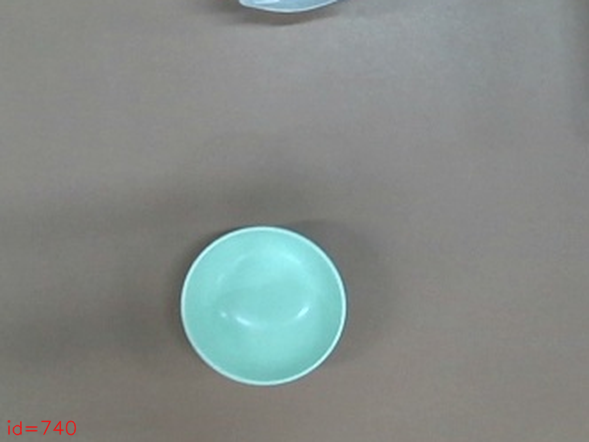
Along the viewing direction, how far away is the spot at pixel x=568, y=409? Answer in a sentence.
The spot at pixel x=568, y=409 appears at a camera distance of 623 mm.

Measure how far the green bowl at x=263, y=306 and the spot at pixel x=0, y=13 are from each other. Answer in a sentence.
The segment joining the green bowl at x=263, y=306 and the spot at pixel x=0, y=13 has a length of 330 mm.

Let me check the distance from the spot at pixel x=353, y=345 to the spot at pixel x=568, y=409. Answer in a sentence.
The distance of the spot at pixel x=353, y=345 from the spot at pixel x=568, y=409 is about 208 mm.

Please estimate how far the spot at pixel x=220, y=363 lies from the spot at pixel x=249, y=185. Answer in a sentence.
The distance from the spot at pixel x=220, y=363 to the spot at pixel x=249, y=185 is 153 mm.

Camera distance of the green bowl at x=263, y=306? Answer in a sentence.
By my estimate, the green bowl at x=263, y=306 is 605 mm from the camera.

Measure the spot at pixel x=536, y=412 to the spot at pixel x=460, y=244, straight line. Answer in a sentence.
The distance from the spot at pixel x=536, y=412 to the spot at pixel x=460, y=244 is 177 mm.

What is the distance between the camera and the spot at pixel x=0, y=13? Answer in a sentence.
Relative to the camera, the spot at pixel x=0, y=13 sits at a depth of 573 mm.

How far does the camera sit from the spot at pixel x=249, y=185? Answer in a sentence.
From the viewpoint of this photo, the spot at pixel x=249, y=185 is 595 mm away.

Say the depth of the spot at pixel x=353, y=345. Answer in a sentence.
The distance from the camera to the spot at pixel x=353, y=345 comes out to 619 mm.

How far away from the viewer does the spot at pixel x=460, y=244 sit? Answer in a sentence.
The estimated depth of the spot at pixel x=460, y=244 from the camera is 600 mm.

